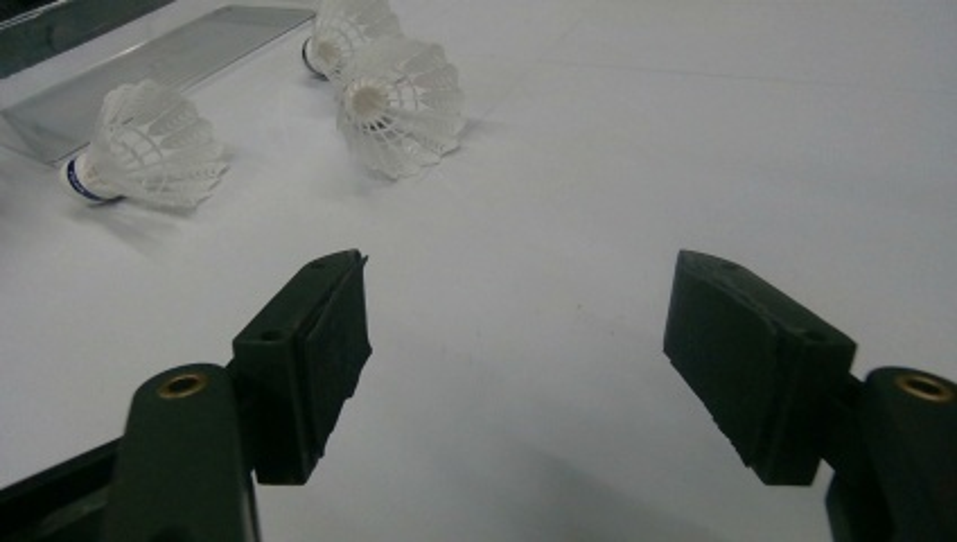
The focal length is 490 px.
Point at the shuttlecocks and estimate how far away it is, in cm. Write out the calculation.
Position in the image: (152, 154)
Edges: (131, 198), (186, 97)
Apparent size = √((186 - 131)² + (198 - 97)²) = 115 px
Actual size ≈ 6.1 cm
Depth = focal length · actual size / apparent size = 490 · 6.1 / 115 = 26.0 cm
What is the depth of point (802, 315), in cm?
7.5
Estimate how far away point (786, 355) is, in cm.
7.1
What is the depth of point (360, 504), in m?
0.133
